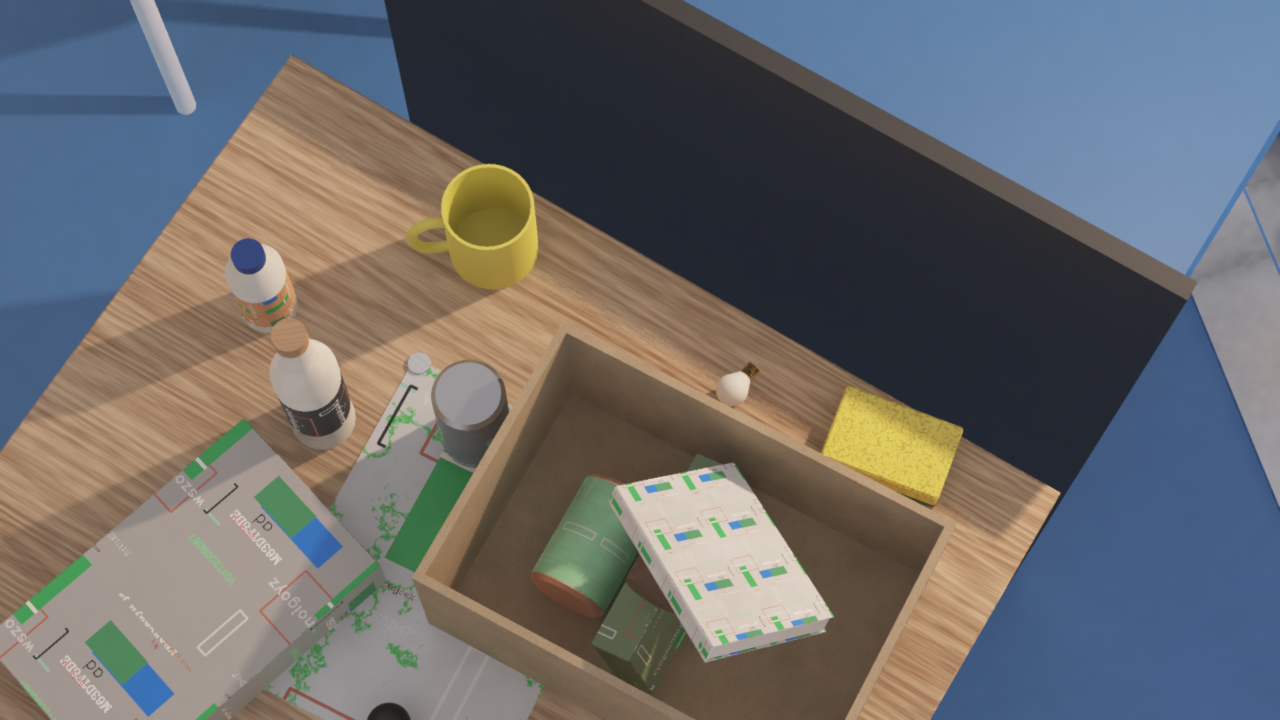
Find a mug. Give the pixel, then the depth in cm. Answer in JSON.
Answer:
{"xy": [485, 227], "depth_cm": 224.9}

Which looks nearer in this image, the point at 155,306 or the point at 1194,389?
the point at 155,306

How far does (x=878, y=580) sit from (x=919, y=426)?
0.147 m

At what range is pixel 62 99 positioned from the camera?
326.6cm

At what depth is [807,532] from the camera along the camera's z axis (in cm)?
215.0

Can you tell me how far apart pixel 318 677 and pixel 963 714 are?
1134 mm

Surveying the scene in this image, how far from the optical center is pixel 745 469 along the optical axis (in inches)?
83.66

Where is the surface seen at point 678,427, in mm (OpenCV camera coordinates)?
(35, 61, 2115)

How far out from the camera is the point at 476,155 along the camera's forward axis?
2.754 metres

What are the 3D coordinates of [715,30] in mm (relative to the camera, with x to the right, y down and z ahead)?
(69, -299, 2133)

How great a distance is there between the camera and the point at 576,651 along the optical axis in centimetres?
211.3

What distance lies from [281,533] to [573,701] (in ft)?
0.986

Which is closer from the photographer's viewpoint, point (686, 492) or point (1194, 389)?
point (686, 492)

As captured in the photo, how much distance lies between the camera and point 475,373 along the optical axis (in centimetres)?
207.4

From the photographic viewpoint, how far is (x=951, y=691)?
9.826ft

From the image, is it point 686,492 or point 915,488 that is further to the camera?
point 915,488

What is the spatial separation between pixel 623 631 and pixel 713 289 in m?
0.745

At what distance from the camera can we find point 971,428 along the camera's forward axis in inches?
102.99
